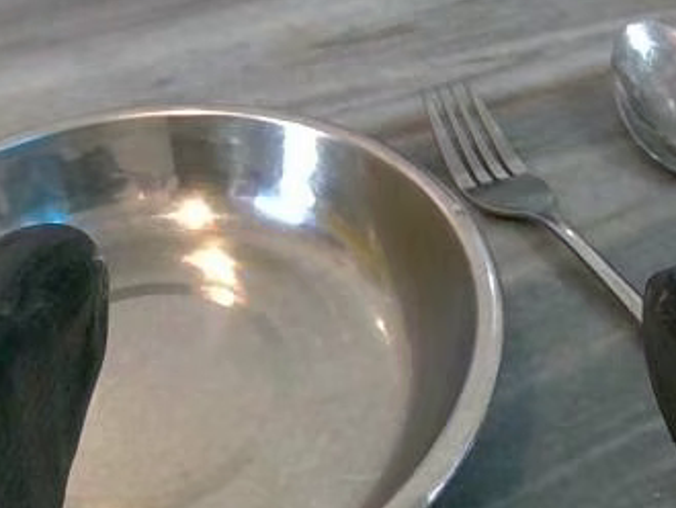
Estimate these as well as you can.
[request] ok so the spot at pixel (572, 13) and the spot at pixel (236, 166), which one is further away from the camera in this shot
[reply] spot at pixel (572, 13)
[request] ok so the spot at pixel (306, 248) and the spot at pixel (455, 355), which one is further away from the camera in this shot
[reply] spot at pixel (306, 248)
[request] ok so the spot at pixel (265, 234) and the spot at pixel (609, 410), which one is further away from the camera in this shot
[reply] spot at pixel (265, 234)
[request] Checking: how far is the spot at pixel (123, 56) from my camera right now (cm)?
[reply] 34.1
